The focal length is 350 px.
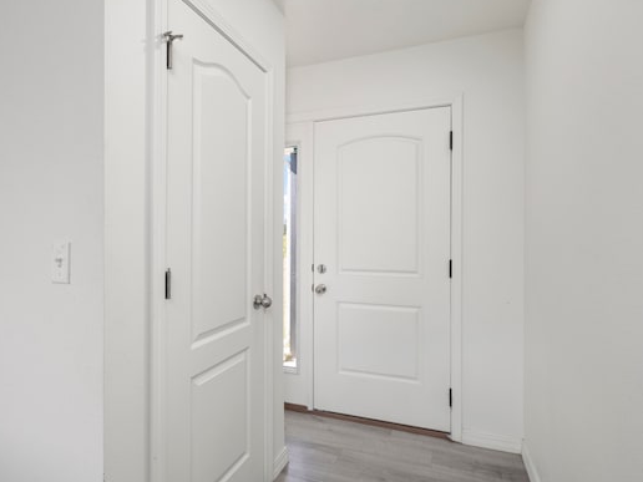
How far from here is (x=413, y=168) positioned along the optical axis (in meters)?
2.23

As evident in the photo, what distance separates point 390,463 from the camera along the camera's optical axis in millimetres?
1921

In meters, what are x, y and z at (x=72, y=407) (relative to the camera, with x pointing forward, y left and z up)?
(1.04, 0.69, -0.47)

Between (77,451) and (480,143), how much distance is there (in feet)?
7.49

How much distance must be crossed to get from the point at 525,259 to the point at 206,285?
173 cm

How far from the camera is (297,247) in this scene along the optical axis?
258 cm

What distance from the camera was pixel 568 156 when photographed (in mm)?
1161

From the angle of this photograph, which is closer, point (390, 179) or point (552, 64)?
point (552, 64)

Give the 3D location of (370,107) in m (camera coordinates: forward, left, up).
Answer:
(2.31, -0.34, 0.91)

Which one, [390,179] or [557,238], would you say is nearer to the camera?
[557,238]

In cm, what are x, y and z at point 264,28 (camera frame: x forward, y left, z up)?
(173, 28, 107)

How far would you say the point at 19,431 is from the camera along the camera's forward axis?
3.77ft

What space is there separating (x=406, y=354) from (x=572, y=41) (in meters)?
1.86

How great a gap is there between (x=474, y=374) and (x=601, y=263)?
1.43 metres

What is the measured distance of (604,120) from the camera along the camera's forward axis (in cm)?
86

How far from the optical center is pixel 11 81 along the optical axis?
1.13 m

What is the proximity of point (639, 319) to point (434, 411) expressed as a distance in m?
1.76

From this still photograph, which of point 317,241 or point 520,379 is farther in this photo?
point 317,241

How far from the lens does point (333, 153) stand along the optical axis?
243 cm

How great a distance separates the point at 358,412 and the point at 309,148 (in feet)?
6.13

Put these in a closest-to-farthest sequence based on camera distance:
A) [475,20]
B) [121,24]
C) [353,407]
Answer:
[121,24], [475,20], [353,407]

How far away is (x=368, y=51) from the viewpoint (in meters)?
2.28

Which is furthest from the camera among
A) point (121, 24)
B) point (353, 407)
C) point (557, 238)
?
point (353, 407)
